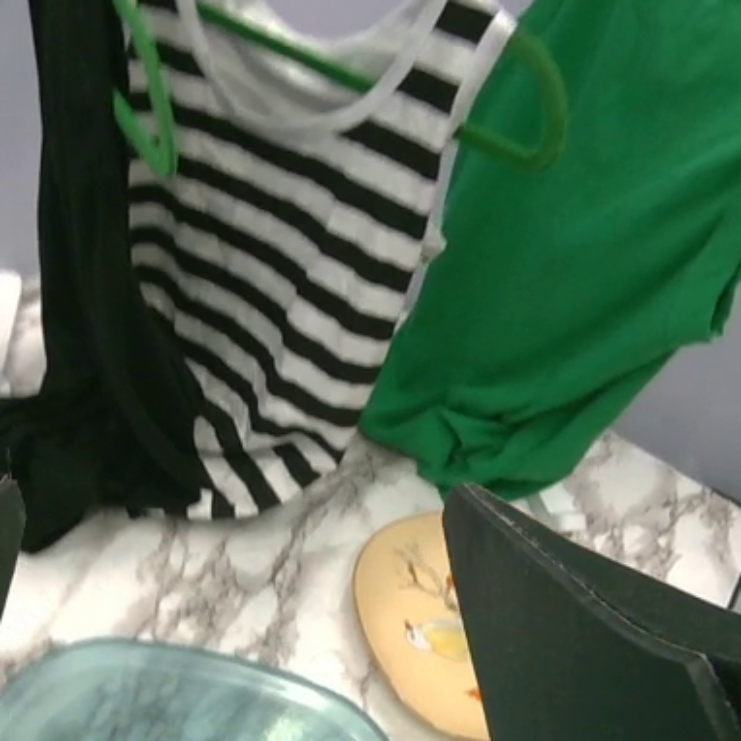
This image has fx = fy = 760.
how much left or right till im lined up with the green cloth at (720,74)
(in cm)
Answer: 27.1 cm to the right.
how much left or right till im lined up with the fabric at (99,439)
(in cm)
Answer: 11.6 cm to the left.
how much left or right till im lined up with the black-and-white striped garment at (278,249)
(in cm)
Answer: 1.8 cm to the right.
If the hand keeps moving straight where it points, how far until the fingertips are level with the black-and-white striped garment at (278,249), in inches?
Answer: 14.8 in.
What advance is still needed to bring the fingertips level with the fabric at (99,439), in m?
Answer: 0.264 m.
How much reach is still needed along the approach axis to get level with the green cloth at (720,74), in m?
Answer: 0.344 m.
